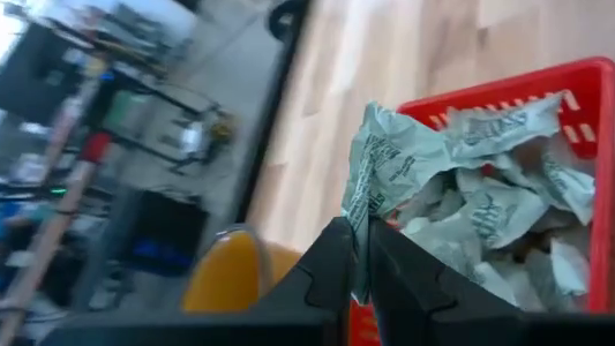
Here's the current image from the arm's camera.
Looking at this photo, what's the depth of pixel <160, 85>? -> 147.5in
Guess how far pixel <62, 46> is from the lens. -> 113.7in
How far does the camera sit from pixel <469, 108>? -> 7.7in
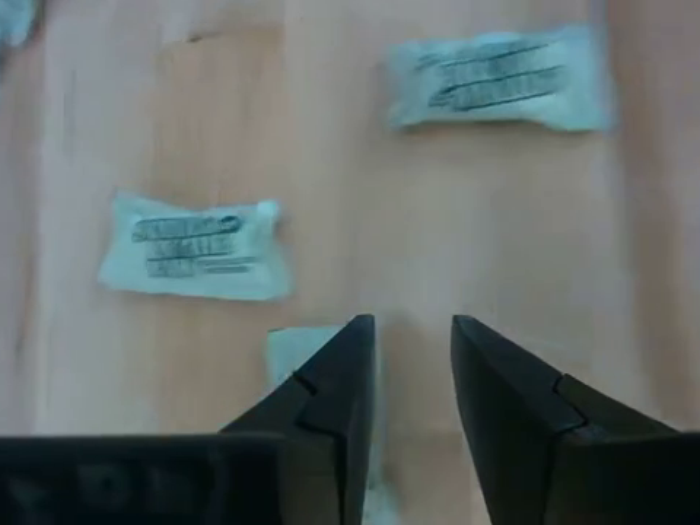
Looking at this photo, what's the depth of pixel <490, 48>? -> 4.8in
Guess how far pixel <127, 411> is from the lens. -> 5.7in
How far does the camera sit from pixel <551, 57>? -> 4.6in
